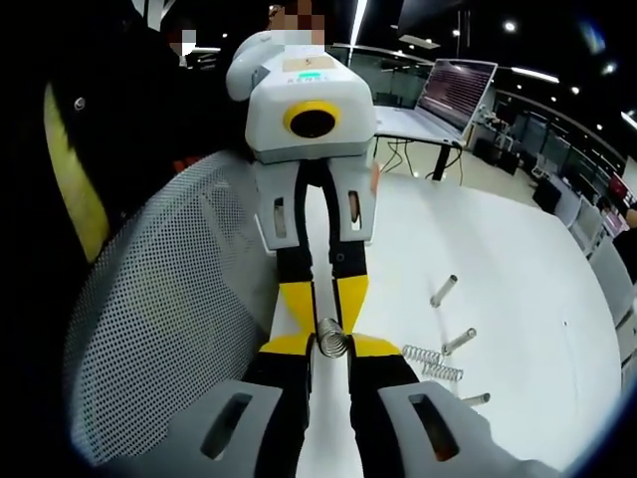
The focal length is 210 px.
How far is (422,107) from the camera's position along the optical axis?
55.6cm

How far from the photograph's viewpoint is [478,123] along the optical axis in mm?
2980

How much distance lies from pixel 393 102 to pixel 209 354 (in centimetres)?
555.0

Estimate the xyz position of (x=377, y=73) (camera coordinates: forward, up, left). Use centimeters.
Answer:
(369.7, 403.3, -121.1)

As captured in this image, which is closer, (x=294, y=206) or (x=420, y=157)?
(x=294, y=206)

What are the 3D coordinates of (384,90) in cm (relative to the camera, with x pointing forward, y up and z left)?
(394.2, 366.2, -138.8)

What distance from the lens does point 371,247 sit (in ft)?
1.100

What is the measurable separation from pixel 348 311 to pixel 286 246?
0.058m

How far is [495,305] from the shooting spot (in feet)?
0.829

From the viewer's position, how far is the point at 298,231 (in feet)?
0.441

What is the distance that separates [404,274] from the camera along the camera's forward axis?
29.8cm

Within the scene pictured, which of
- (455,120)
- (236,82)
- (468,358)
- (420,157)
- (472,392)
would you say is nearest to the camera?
(236,82)

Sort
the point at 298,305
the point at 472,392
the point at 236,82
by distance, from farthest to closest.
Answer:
the point at 472,392 → the point at 298,305 → the point at 236,82

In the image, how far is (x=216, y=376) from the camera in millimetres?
165

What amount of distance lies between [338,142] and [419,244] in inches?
11.30

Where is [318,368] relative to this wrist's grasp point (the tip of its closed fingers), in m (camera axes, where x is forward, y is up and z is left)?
(0.073, -0.074, 0.012)

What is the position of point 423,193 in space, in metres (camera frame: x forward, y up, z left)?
(0.477, 0.123, -0.241)

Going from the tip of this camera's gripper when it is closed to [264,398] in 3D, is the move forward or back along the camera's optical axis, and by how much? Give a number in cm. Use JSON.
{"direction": "back", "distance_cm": 7.5}

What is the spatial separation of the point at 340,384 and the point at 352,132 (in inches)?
8.85

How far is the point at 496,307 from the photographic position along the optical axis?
25.0cm

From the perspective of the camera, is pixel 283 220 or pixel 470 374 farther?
pixel 470 374

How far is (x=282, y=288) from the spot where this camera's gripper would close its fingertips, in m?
0.046

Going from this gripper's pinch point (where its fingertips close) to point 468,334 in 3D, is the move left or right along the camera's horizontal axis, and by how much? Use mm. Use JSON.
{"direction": "right", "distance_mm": 145}

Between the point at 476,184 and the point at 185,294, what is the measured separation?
10.399 ft

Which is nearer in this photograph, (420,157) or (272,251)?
(272,251)

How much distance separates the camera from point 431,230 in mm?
376

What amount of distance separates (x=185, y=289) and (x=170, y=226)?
6.3 cm
